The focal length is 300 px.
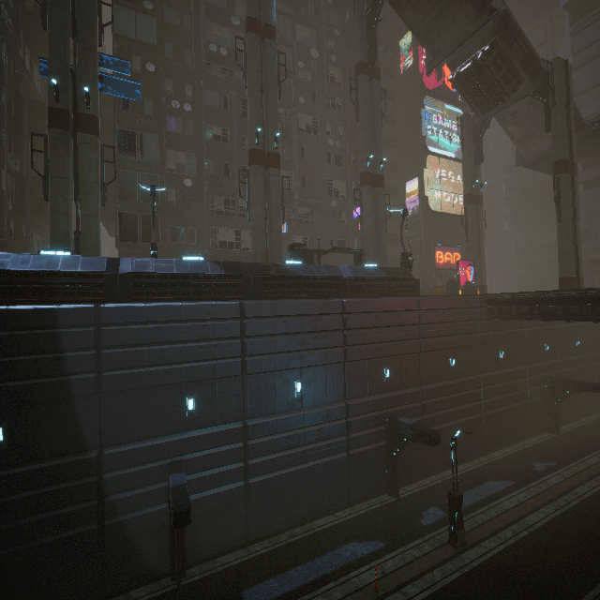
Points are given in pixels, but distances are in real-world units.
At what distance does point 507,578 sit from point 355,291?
1463cm

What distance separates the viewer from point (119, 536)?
40.4 ft

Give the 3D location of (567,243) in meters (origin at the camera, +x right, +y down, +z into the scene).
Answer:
(20.34, -4.31, 22.80)

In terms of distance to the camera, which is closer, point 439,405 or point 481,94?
point 439,405

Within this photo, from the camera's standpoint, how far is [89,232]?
15.9 metres

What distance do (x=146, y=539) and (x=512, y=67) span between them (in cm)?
3891

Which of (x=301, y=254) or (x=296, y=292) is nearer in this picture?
(x=296, y=292)

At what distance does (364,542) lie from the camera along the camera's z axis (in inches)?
576

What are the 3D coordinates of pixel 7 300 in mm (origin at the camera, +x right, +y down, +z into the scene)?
(-11551, 18, 11828)

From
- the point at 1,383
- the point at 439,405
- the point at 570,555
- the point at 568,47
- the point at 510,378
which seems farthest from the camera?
the point at 568,47

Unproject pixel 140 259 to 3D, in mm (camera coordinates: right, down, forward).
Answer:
(-7451, -1901, 13984)

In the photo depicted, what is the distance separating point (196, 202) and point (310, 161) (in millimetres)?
12164

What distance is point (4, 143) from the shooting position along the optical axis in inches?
817

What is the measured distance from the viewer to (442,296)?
71.0 feet

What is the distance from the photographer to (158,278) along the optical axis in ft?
45.4

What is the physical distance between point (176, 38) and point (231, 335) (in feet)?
86.0

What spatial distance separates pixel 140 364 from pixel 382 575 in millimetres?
13761

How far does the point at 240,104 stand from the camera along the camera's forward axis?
88.0 ft

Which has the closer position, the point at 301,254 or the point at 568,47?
the point at 301,254

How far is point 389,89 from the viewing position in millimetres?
37500

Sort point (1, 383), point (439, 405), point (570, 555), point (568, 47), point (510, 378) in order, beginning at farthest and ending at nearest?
point (568, 47) → point (510, 378) → point (439, 405) → point (570, 555) → point (1, 383)

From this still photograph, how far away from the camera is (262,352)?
15.2m

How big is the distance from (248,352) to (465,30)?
95.4 ft
